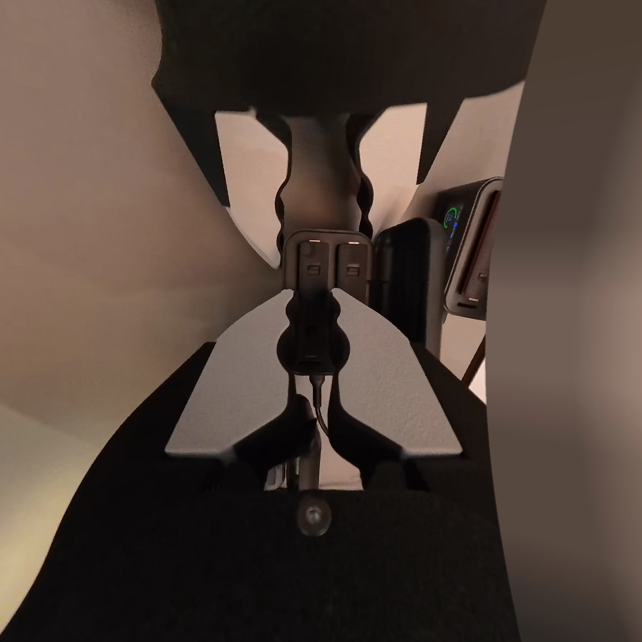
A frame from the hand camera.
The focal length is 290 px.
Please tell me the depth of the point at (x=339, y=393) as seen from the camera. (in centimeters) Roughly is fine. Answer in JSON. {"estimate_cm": 8}
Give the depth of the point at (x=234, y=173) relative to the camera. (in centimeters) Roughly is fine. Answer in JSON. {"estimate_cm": 12}
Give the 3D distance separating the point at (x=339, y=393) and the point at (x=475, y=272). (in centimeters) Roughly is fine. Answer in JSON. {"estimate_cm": 12}
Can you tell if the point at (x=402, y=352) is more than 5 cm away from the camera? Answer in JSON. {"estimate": true}
